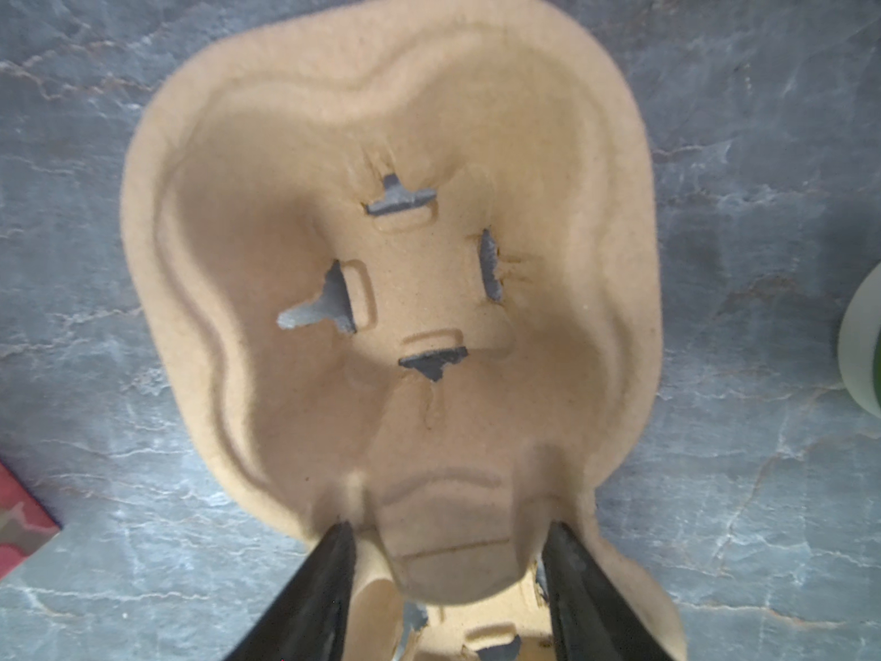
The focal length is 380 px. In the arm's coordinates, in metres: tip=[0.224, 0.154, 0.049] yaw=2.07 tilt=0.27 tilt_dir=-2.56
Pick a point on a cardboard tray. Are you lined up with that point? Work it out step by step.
Cardboard tray: pixel (399, 282)
Going straight down, the gripper lands at: (444, 546)
Offset right in the image ~ -0.014 m
Offset up in the image ~ 0.058 m
Image right, in the arm's axes = (cos(yaw), sin(yaw)) = (cos(2.07), sin(2.07)) = (-0.479, 0.878)
Image up, in the arm's axes = (-sin(yaw), cos(yaw)) = (-0.878, -0.479)
Move = offset right * image right + offset up * image up = -0.014 * (-0.479, 0.878) + 0.058 * (-0.878, -0.479) = (-0.044, -0.040) m
Goal = tip + move = (0.224, 0.154) + (-0.044, -0.040) = (0.180, 0.114) m
Distance to move = sqrt((-0.044)**2 + (-0.040)**2) = 0.059 m
Lined up (within 0.02 m)? 0.059 >= 0.02, so no
